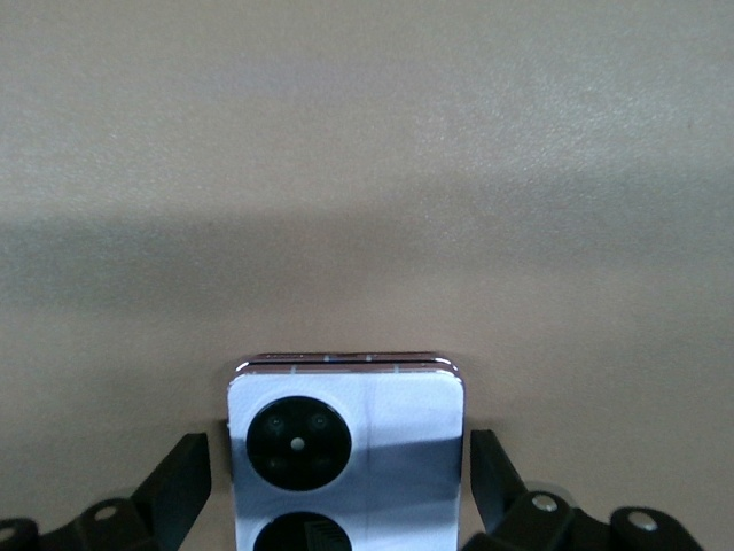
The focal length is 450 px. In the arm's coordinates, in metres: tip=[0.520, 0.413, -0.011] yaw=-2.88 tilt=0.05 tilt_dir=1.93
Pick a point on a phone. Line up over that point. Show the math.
Phone: pixel (348, 439)
Going straight down, the gripper lands at: (340, 439)
Gap right in the picture ≈ 0.004 m
Gap up in the picture ≈ 0.014 m
Picture right, in the arm's axes = (cos(yaw), sin(yaw)) = (cos(-2.88), sin(-2.88)) = (-0.966, -0.259)
Picture up, in the arm's axes = (-sin(yaw), cos(yaw)) = (0.259, -0.966)
Move = gap right · picture right + gap up · picture up = 0.004 · (-0.966, -0.259) + 0.014 · (0.259, -0.966) = (0.000, -0.015) m
Goal = tip + move = (0.520, 0.413) + (0.000, -0.015) = (0.520, 0.398) m
Length of the move = √(0.000² + (-0.015)²) = 0.015 m
Lined up to begin with (within 0.02 m)? 0.015 < 0.02, so yes
